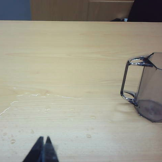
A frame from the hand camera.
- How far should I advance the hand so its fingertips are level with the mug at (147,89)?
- Roughly 149 millimetres ahead of the tips.
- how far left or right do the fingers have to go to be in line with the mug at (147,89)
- It comes to 151 millimetres right.
